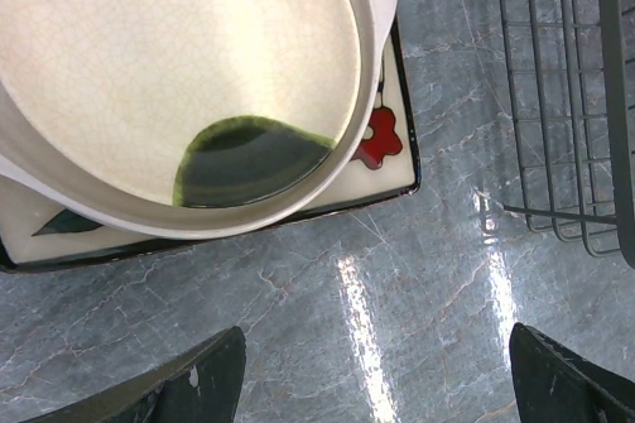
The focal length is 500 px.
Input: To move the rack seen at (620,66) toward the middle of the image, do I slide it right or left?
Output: Left
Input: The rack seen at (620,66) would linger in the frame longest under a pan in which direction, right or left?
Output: Right
